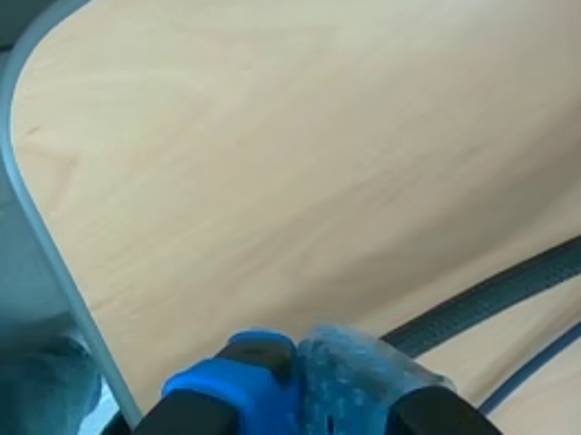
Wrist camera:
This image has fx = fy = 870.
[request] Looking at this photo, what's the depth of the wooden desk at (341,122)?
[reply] around 35 cm
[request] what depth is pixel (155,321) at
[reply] around 35 cm
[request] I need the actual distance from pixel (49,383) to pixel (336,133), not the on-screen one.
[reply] around 66 cm
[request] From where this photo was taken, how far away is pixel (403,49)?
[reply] around 34 cm
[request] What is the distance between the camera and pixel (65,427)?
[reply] around 90 cm
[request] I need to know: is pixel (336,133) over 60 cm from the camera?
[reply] no
